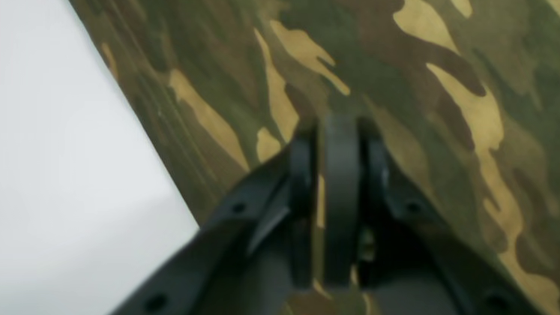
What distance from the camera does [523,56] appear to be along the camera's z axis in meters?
0.162

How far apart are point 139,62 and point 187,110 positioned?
1.26 inches

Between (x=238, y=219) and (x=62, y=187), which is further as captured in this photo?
(x=62, y=187)

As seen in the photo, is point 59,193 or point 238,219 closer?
point 238,219

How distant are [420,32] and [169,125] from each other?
4.79 inches

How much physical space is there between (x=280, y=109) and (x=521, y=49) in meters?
0.108

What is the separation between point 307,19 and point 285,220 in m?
0.121

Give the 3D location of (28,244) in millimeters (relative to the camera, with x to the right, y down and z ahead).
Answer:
(-135, 48, 238)

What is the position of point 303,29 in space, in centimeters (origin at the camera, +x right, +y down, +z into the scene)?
(1.1, -5.7, 18.4)

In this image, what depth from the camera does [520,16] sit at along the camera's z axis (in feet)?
0.531

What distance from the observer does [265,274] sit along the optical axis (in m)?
0.087

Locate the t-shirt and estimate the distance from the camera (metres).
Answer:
(483,43), 0.165 metres

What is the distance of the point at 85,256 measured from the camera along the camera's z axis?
0.226 meters

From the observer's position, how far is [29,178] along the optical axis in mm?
232

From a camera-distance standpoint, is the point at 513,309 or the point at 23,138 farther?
the point at 23,138

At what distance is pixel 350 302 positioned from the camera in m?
0.178

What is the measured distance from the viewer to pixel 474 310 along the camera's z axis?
2.28 inches

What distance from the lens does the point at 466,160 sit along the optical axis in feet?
0.555
